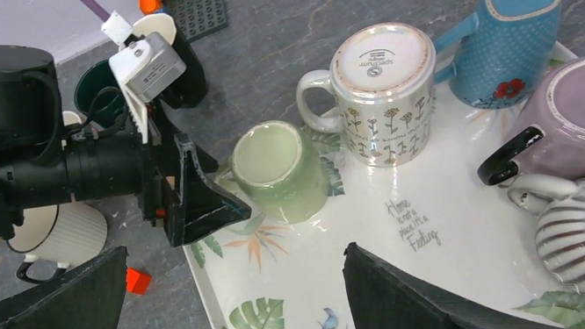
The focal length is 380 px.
Does the handle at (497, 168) lie within pixel columns 0 to width / 2?
No.
Would a gripper moving from the green mug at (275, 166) to the handle need to go leftward in the frame?
No.
To get the leaf-print tray at (417, 210) out of the picture by the longest sideways route, do I slide it right or left?
Left.
